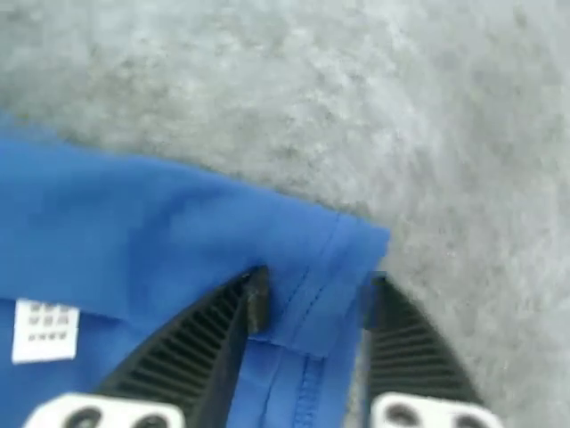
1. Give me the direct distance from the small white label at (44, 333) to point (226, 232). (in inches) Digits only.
2.1
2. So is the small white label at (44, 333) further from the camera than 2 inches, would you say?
Yes.
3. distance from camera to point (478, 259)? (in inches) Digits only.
5.2
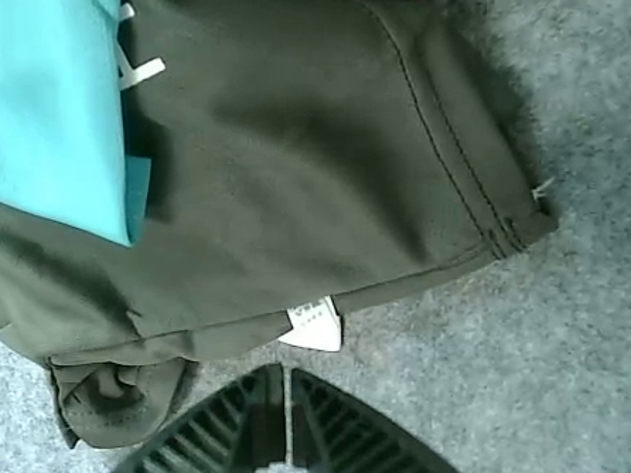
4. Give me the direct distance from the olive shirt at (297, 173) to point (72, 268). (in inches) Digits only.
3.8
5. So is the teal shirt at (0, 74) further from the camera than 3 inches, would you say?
Yes.
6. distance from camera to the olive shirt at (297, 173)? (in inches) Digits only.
7.0
